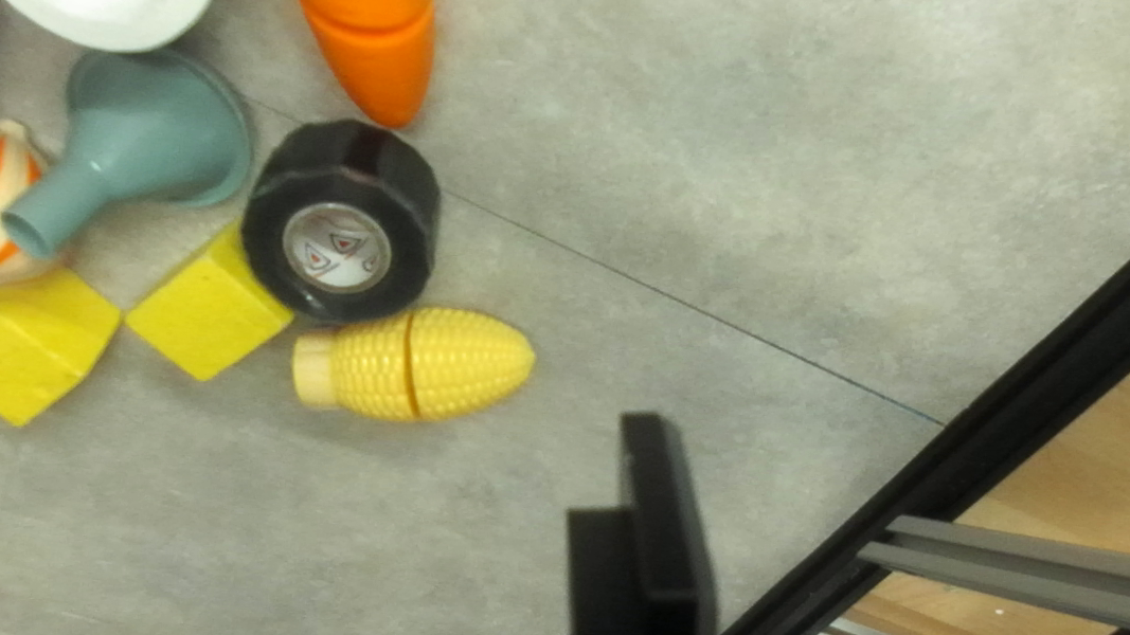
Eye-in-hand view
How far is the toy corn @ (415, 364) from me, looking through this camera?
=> Around 36.2 cm
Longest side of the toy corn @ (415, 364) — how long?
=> Around 7.9 cm
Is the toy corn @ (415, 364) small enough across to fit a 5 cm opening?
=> Yes
